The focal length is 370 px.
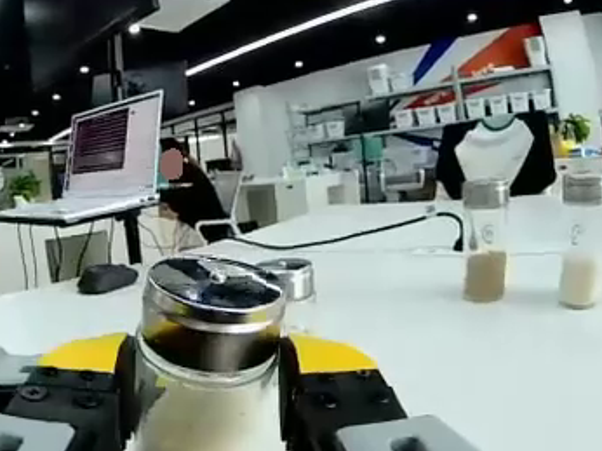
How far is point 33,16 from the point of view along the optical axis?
0.737 metres

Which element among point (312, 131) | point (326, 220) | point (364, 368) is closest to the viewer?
point (364, 368)

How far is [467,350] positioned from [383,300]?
0.484 feet

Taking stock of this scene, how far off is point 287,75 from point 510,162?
17.373 ft

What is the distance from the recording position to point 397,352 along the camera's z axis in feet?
0.950

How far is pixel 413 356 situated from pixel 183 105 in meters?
1.927

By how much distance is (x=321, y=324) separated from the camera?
362 millimetres

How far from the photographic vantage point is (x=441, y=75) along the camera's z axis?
483.2 centimetres

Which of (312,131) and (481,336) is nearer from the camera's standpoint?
(481,336)

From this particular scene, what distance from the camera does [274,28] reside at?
4.369 m

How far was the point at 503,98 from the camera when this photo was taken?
13.468 feet

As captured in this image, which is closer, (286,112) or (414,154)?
(414,154)

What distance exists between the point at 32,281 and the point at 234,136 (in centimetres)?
443.2

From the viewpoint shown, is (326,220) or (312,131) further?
(312,131)

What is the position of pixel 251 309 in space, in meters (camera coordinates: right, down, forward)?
(-0.012, 0.022, 0.096)

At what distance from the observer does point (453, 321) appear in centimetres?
32.9

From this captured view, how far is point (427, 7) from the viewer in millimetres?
4217

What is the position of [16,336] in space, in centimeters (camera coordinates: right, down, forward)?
(-29.2, 13.6, 29.6)

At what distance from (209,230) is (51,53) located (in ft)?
5.955

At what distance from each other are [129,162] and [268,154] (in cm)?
508.0

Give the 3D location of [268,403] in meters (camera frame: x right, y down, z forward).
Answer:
(-0.007, 0.057, 0.108)

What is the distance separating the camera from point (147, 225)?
2.090 metres

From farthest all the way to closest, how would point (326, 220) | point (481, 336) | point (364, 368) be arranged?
point (326, 220) → point (481, 336) → point (364, 368)
